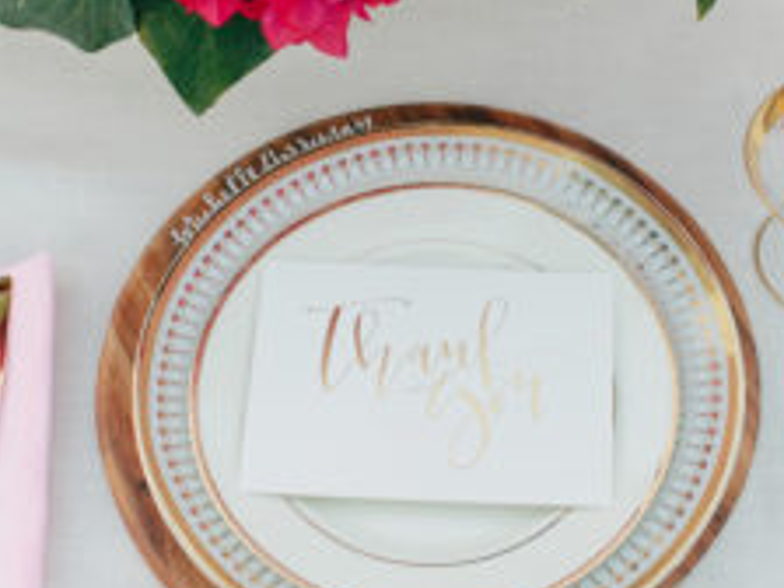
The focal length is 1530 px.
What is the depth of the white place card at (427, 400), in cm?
81.5
